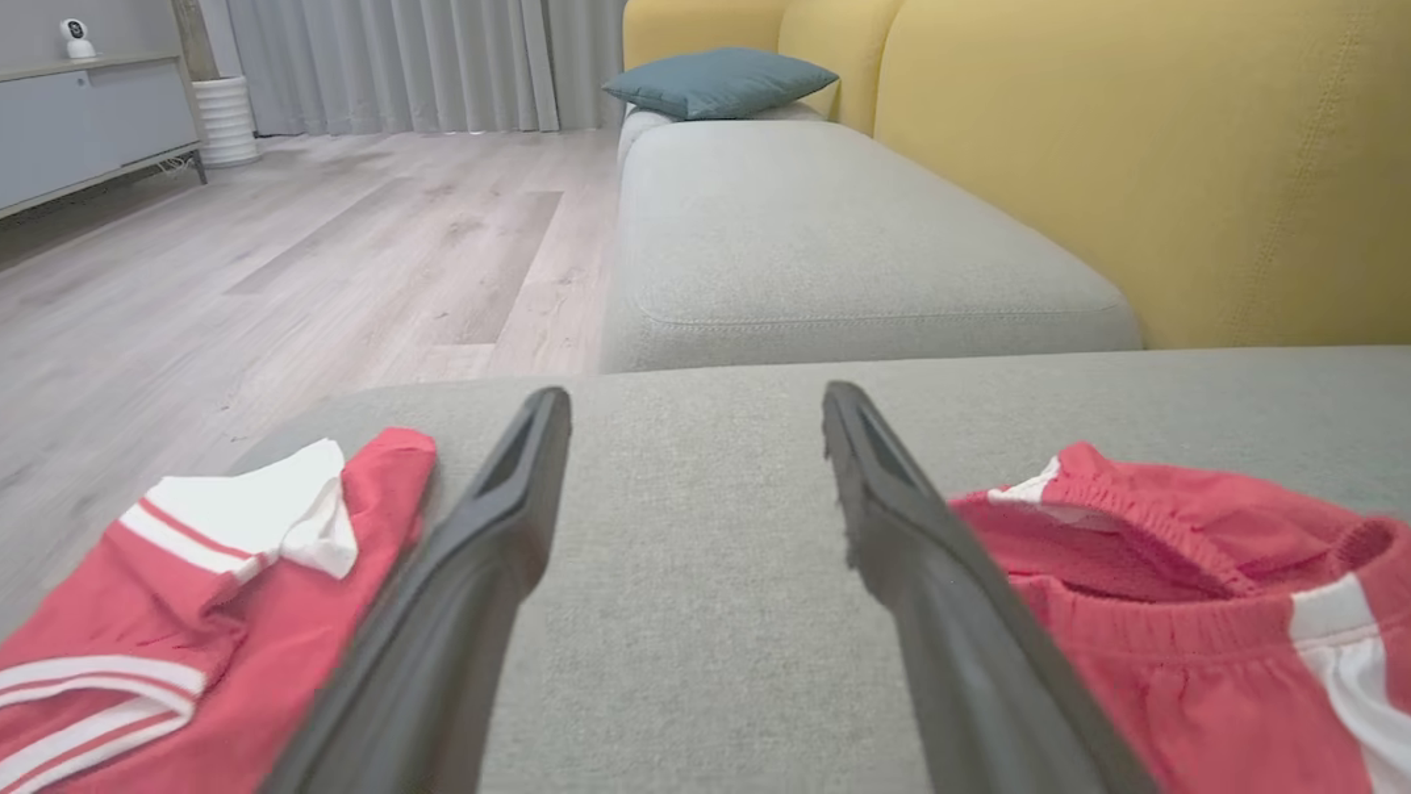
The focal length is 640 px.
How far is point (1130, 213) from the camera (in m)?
0.726
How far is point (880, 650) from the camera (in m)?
0.248
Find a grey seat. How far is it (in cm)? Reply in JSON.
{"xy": [701, 677], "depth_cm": 24.1}
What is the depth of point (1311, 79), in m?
0.531
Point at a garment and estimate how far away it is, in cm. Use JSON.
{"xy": [1298, 647], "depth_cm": 17.2}
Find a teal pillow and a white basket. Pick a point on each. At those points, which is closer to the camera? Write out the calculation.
Teal pillow: at (730, 82), depth ≈ 165.2 cm
White basket: at (222, 95), depth ≈ 272.3 cm
Depths: 165.2 < 272.3
Answer: teal pillow
